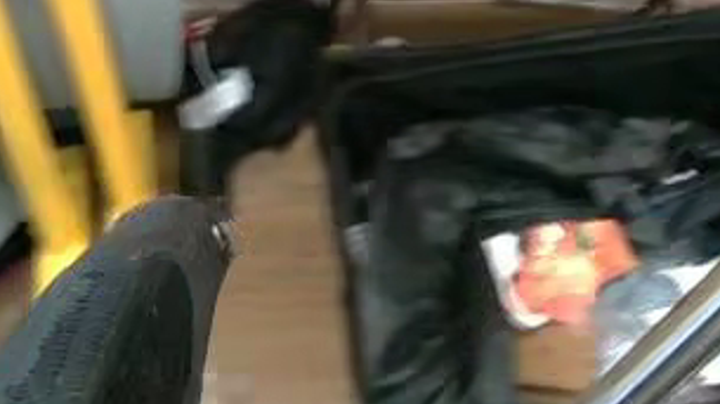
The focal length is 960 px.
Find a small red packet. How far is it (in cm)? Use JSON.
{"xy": [551, 270], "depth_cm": 86.5}
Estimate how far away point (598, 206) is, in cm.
88.9
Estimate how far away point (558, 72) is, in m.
0.907
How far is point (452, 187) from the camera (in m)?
0.889
